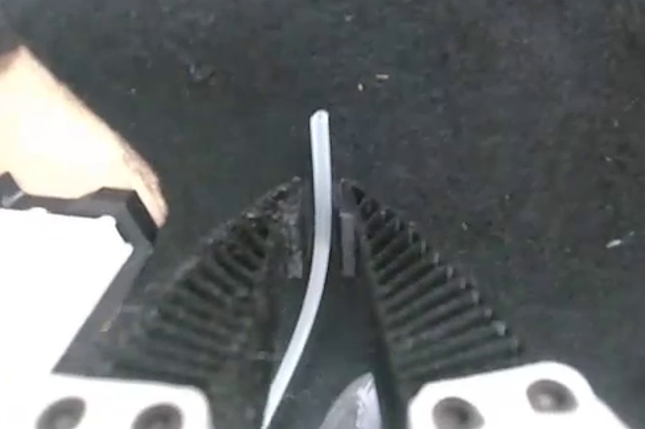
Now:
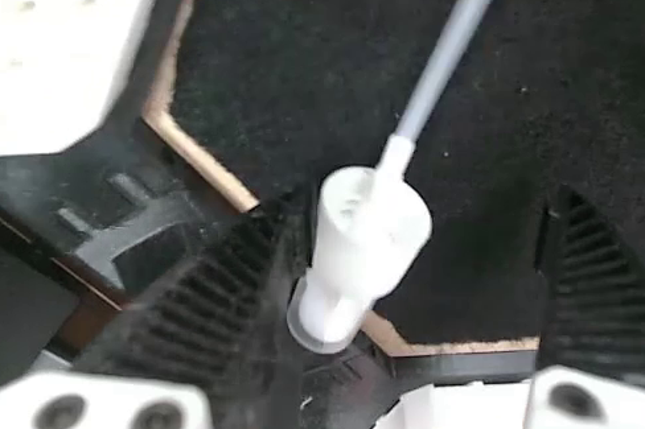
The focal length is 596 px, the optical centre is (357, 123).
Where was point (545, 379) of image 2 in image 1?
on the gripper
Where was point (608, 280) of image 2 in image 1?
on the gripper
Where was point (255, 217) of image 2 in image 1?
on the gripper
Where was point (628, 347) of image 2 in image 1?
on the gripper
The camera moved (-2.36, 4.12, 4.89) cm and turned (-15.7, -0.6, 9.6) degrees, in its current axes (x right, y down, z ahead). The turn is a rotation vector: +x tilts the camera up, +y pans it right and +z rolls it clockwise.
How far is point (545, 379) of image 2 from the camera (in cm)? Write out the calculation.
In image 1: it moves with the camera, so can't triangulate
Depth ≈ 7.9 cm
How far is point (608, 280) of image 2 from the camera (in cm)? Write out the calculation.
In image 1: it moves with the camera, so can't triangulate
Depth ≈ 9.9 cm
